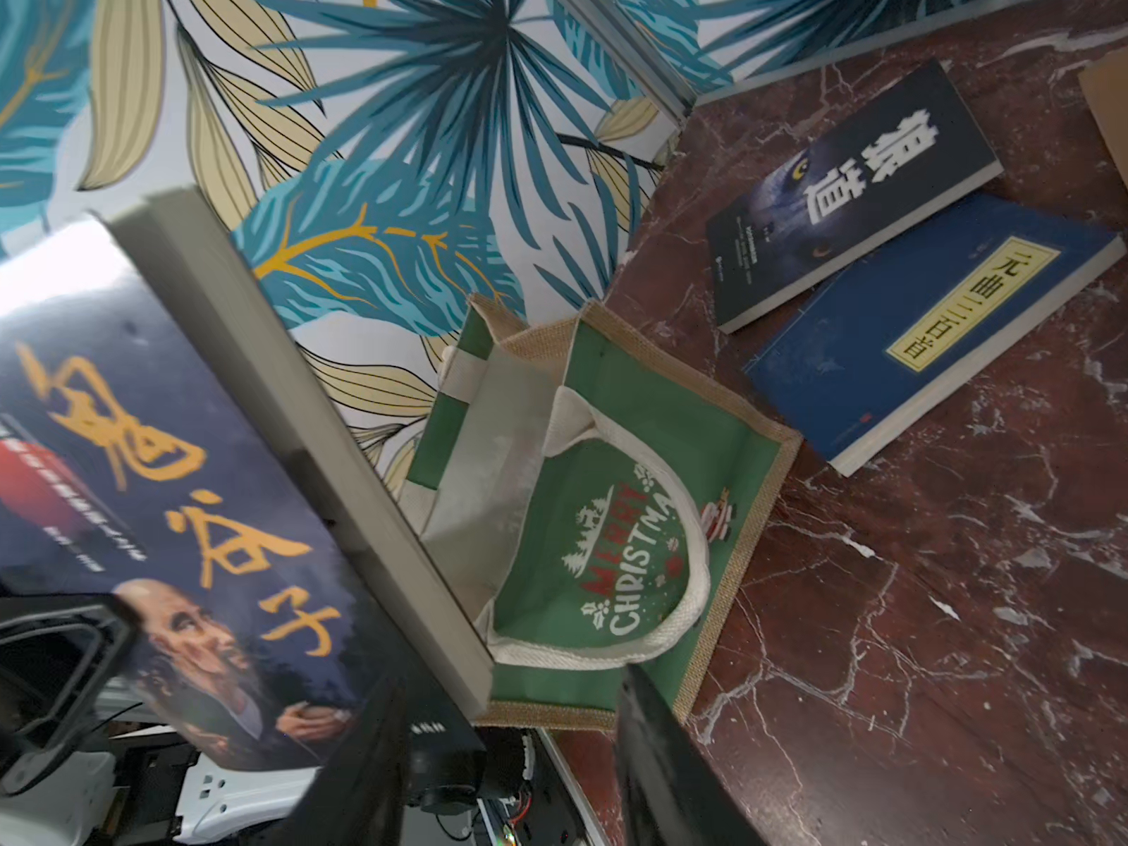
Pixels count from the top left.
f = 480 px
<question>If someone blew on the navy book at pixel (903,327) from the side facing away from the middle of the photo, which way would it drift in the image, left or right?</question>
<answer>left</answer>
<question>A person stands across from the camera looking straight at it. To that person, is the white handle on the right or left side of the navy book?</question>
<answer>right</answer>
